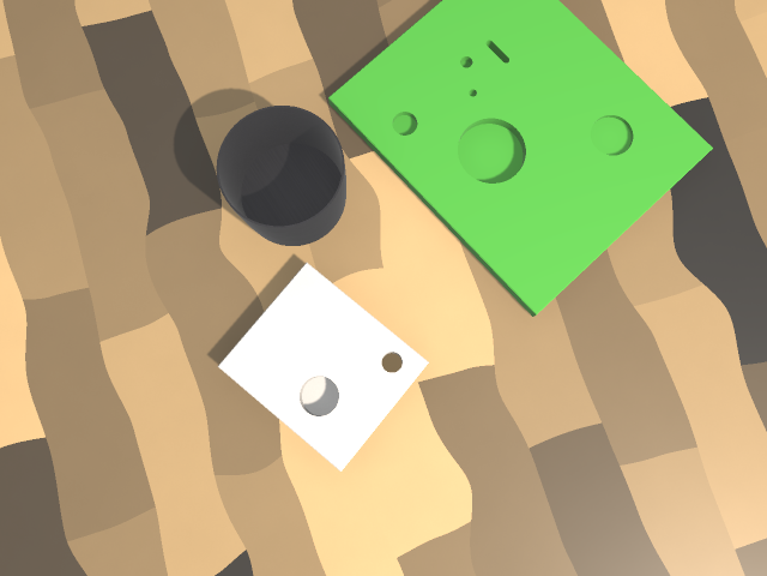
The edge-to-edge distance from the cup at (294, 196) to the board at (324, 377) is 1.1 cm.
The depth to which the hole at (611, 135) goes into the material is 0.3 cm.
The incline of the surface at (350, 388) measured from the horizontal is 0°.
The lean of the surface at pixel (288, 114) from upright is 1°.
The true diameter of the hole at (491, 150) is 3.8 cm.
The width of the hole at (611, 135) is 2.4 cm.
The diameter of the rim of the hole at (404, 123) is 1.4 cm.
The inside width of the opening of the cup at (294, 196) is 6.1 cm.
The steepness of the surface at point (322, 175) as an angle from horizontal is 0°.
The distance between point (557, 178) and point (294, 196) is 14.6 cm.
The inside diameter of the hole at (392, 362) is 1.1 cm.
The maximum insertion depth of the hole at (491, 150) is 0.8 cm.
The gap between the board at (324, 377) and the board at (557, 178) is 5.9 cm.
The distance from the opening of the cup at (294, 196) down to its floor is 4.4 cm.
